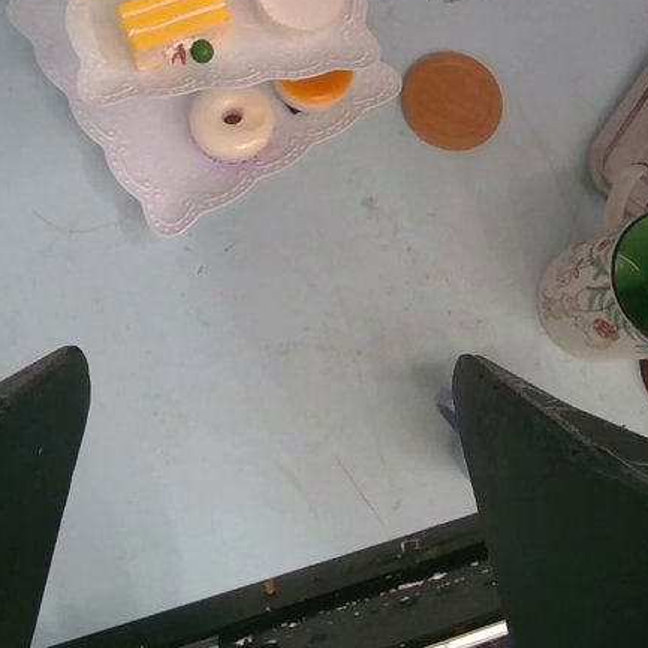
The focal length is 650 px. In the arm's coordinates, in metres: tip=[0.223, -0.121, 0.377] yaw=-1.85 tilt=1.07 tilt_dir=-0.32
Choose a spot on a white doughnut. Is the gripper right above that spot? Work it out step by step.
White doughnut: pixel (232, 112)
Spot straight below the gripper: (239, 400)
Gap right in the image ≈ -0.007 m
Gap up in the image ≈ 0.228 m
Image right, in the arm's axes = (cos(yaw), sin(yaw)) = (cos(-1.85), sin(-1.85)) = (-0.276, -0.961)
Image up, in the arm's axes = (-sin(yaw), cos(yaw)) = (0.961, -0.276)
Move = gap right × image right + gap up × image up = -0.007 × (-0.276, -0.961) + 0.228 × (0.961, -0.276) = (0.221, -0.056) m
Goal = tip + move = (0.223, -0.121) + (0.221, -0.056) = (0.444, -0.177) m
Length of the move = √(0.221² + (-0.056)²) = 0.228 m
Lined up (within 0.02 m)? 0.228 ≥ 0.02, so no
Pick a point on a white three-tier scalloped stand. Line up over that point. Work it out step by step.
White three-tier scalloped stand: pixel (127, 120)
Spot straight below the gripper: (239, 400)
Gap right in the image ≈ -0.093 m
Gap up in the image ≈ 0.225 m
Image right, in the arm's axes = (cos(yaw), sin(yaw)) = (cos(-1.85), sin(-1.85)) = (-0.276, -0.961)
Image up, in the arm's axes = (-sin(yaw), cos(yaw)) = (0.961, -0.276)
Move = gap right × image right + gap up × image up = -0.093 × (-0.276, -0.961) + 0.225 × (0.961, -0.276) = (0.242, 0.027) m
Goal = tip + move = (0.223, -0.121) + (0.242, 0.027) = (0.465, -0.094) m
Length of the move = √(0.242² + 0.027²) = 0.244 m
Lined up before the move (within 0.02 m)? 0.244 ≥ 0.02, so no
